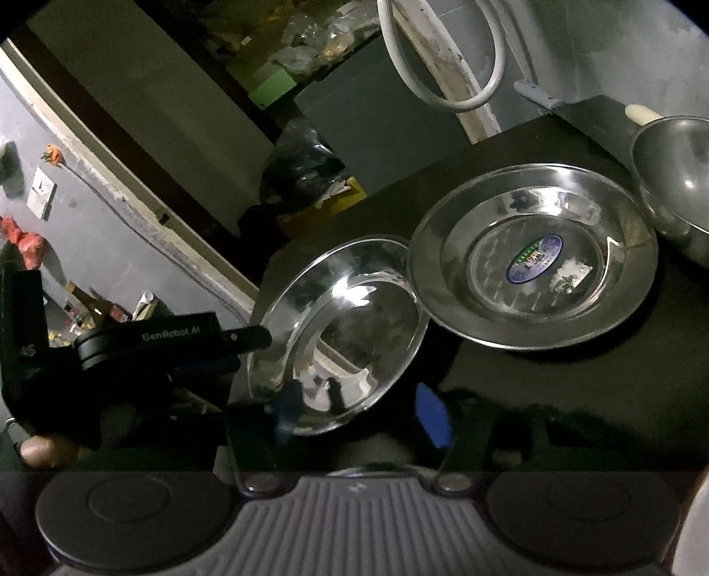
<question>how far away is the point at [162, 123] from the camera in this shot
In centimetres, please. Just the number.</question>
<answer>136.7</answer>
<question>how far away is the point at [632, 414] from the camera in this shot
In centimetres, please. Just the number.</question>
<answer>10.6</answer>
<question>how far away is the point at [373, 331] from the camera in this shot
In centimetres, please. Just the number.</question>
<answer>22.7</answer>
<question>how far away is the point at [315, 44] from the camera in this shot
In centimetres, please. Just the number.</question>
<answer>128.8</answer>
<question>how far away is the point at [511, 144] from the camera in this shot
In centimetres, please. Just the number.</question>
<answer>28.3</answer>
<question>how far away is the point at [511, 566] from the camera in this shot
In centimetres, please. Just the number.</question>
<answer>3.1</answer>
